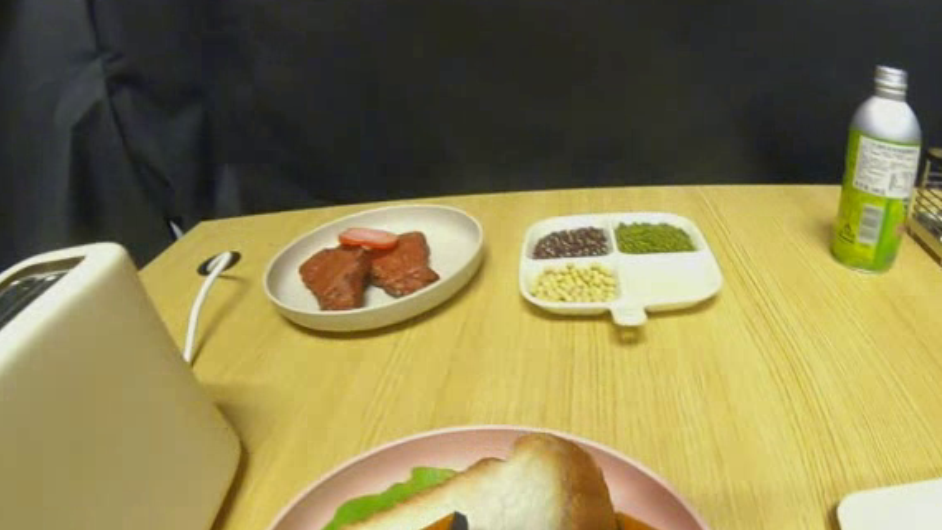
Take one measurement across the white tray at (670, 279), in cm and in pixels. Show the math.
Actual size: about 17.4 cm
Edges: (519, 269), (719, 269)
Size in pixels = 719 - 519 = 200 px
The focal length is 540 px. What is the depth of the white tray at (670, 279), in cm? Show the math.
Depth = focal length * actual size / size in pixels = 540 * 17.4 / 200 = 47.0 cm
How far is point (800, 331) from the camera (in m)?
0.382
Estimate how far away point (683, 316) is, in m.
0.416
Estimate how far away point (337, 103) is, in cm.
72.8
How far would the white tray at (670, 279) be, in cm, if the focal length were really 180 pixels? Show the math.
Depth = focal length * actual size / size in pixels = 180 * 17.4 / 200 = 15.7 cm
